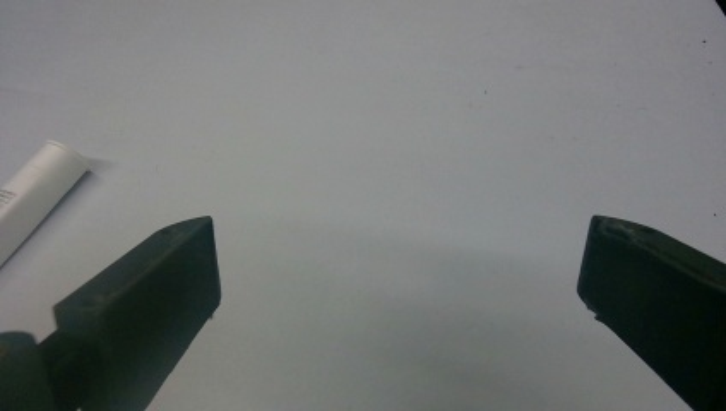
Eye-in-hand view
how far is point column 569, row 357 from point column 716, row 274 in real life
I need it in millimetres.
98

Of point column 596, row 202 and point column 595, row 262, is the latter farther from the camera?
no

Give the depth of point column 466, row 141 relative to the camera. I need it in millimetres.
215

